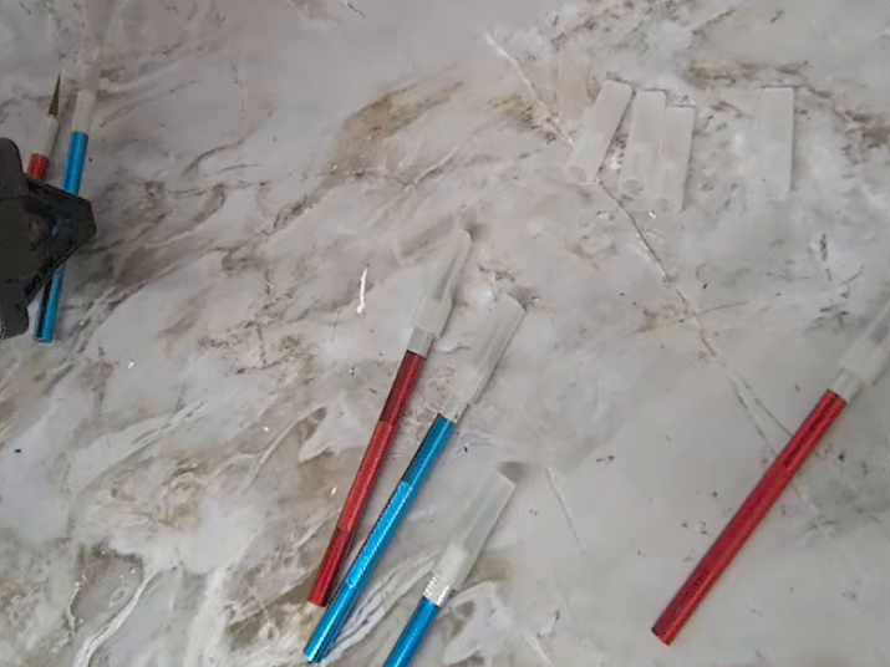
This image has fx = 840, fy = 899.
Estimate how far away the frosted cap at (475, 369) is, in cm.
29.8
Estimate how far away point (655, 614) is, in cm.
27.7
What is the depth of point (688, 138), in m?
0.314
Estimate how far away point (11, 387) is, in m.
0.380
